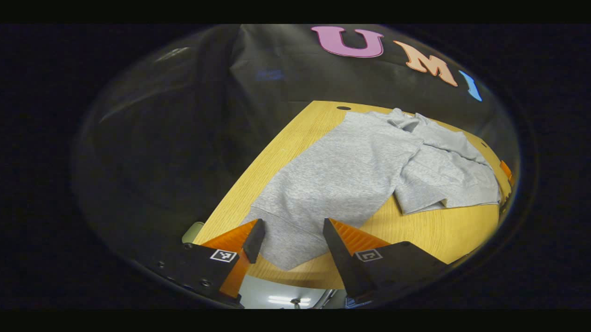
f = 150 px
Prompt: How far apart, point to point, are the grey sweatshirt @ (351, 171) and point (345, 159)? (in inches) Format: JSON
Response: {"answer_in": 1.3}

Prompt: Tell me how far into the scene the grey sweatshirt @ (351, 171) sits, measured from the camera. (in inches) Format: JSON
Response: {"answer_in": 8.4}

Prompt: Which is farther away in this picture, point (221, 227) or point (265, 176)? Format: JSON
Response: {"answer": "point (265, 176)"}

